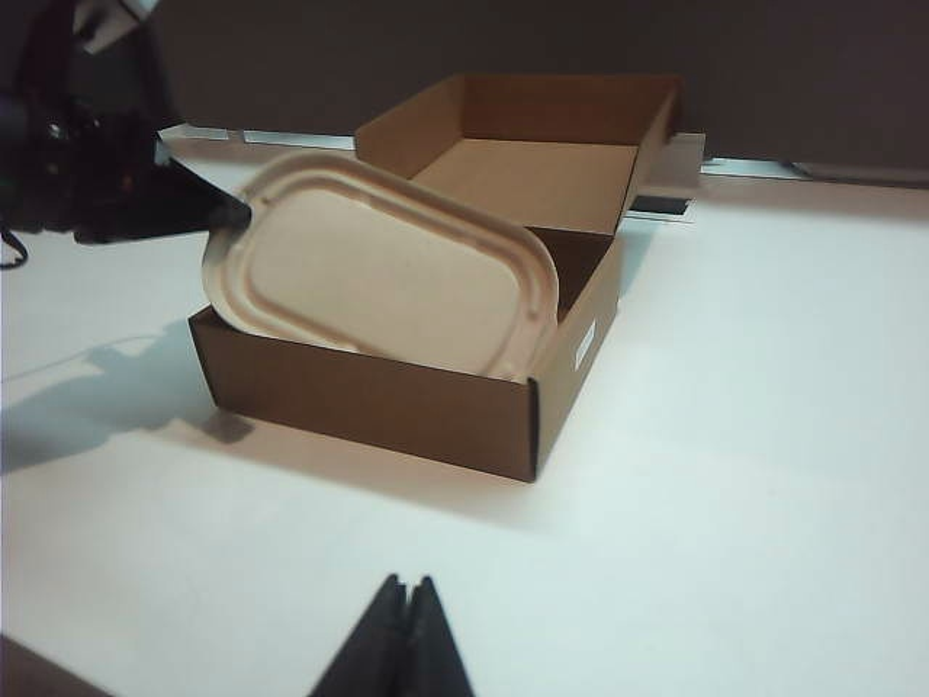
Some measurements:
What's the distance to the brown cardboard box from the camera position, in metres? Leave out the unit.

0.587

